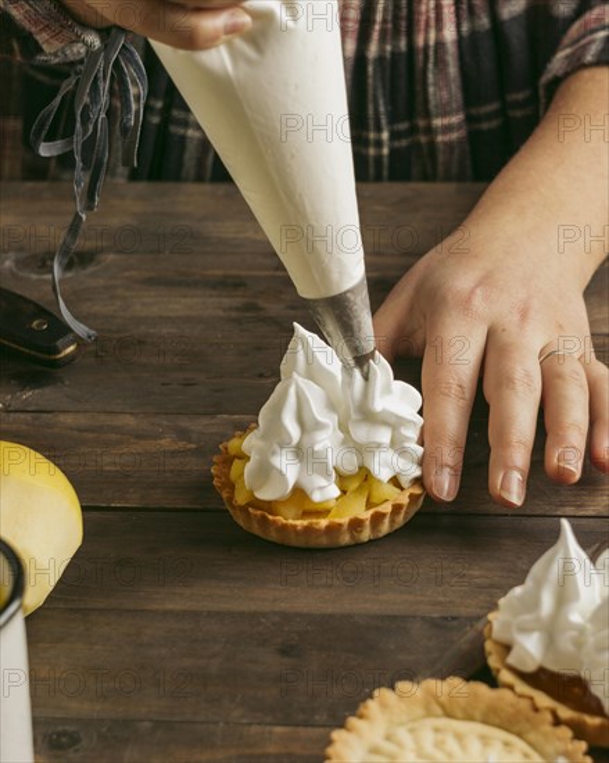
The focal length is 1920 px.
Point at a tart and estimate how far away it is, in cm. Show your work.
Position in the image: (310, 518)
Opposite edges: (215, 487), (409, 518)
Apparent size = √((409 - 215)² + (518 - 487)²) = 196 px
Physical size ≈ 8.9 cm
Distance from the camera = focal length · physical size / apparent size = 1920 · 8.9 / 196 = 87.2 cm
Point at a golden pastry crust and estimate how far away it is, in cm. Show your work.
Position in the image: (314, 527)
Opposite edges: (225, 502), (402, 525)
Apparent size = √((402 - 225)² + (525 - 502)²) = 178 px
Physical size ≈ 8.1 cm
Distance from the camera = focal length · physical size / apparent size = 1920 · 8.1 / 178 = 87.4 cm
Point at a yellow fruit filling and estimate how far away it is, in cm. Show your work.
Position in the image: (298, 500)
Opposite edges: (230, 480), (393, 498)
Apparent size = √((393 - 230)² + (498 - 480)²) = 164 px
Physical size ≈ 7.5 cm
Distance from the camera = focal length · physical size / apparent size = 1920 · 7.5 / 164 = 87.8 cm
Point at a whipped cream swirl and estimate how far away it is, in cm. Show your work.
Position in the image: (332, 425)
Opposite edges: (243, 447), (421, 403)
Apparent size = √((421 - 243)² + (447 - 403)²) = 183 px
Physical size ≈ 8.5 cm
Distance from the camera = focal length · physical size / apparent size = 1920 · 8.5 / 183 = 89.2 cm
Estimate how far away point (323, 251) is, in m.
0.793
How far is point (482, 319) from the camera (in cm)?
98.6
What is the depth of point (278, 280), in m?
1.088
